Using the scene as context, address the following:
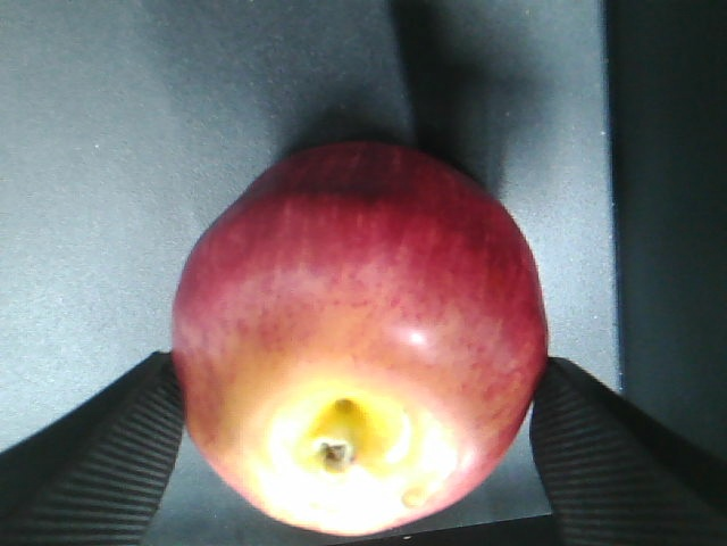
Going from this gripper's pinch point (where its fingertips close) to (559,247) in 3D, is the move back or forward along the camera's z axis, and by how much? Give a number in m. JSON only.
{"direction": "forward", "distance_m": 0.036}

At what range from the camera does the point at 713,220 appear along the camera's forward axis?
0.11 meters

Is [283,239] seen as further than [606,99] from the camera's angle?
No

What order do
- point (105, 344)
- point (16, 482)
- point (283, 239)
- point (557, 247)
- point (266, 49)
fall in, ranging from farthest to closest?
1. point (105, 344)
2. point (557, 247)
3. point (266, 49)
4. point (283, 239)
5. point (16, 482)

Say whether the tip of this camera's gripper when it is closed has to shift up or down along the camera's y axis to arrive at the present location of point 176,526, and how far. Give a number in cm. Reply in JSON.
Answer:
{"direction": "down", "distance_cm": 7.2}

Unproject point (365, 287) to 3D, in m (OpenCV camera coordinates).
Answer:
(0.000, 0.005, 0.088)

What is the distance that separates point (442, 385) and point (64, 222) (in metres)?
0.12

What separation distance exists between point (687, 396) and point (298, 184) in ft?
0.36

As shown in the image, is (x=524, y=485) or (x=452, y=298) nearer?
(x=452, y=298)

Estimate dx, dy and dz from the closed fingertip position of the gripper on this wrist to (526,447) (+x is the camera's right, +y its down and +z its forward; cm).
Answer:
(5.5, 3.4, 6.9)

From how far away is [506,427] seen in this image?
9.8 centimetres

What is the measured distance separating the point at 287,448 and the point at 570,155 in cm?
10.0

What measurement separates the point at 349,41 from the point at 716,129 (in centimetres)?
7.8

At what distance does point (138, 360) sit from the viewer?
7.21 inches

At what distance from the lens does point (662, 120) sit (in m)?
0.12

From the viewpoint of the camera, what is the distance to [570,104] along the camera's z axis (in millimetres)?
138

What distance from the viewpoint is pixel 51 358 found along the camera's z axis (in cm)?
18.4

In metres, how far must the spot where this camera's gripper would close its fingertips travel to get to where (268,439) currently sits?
0.03

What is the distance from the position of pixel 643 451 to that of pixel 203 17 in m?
0.12

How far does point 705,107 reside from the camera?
107mm

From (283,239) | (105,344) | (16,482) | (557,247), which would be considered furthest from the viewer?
(105,344)

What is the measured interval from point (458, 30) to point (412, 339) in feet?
0.26

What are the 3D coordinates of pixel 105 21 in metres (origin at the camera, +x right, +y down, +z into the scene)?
(-0.061, -0.056, 0.135)

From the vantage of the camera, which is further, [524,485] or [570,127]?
[524,485]

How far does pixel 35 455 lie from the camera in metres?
0.08

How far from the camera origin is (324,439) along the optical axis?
9.5 cm

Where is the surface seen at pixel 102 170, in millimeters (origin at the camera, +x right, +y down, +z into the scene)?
(-70, -23, 154)
